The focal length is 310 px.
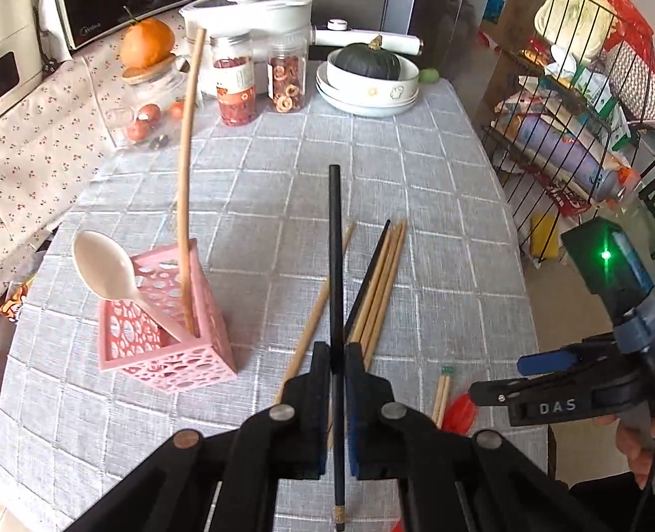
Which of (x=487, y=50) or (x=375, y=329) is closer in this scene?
(x=375, y=329)

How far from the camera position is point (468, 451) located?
2.45 inches

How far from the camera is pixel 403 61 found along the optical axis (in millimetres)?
431

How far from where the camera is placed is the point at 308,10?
37.4cm

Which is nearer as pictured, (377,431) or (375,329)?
(377,431)

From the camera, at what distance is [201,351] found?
0.169 metres

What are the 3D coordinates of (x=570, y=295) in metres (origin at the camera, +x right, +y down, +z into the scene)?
(0.619, 0.072, 0.604)

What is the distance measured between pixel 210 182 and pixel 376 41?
0.320 meters

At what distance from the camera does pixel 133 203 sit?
1.079 feet

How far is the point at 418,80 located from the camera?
17.38 inches

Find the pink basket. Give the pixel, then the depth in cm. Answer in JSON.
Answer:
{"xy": [169, 329], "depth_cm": 18.9}

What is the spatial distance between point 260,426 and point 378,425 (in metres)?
0.031

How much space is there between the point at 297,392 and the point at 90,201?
16.65 inches

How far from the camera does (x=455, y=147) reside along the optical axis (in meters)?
0.424

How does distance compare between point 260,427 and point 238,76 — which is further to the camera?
point 238,76

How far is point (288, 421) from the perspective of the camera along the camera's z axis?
7.4 cm

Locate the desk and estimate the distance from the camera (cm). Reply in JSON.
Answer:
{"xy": [449, 184], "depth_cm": 37.6}

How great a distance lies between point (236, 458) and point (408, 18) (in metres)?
0.813

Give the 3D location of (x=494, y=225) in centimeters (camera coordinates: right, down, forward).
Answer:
(21.0, -5.2, 34.6)
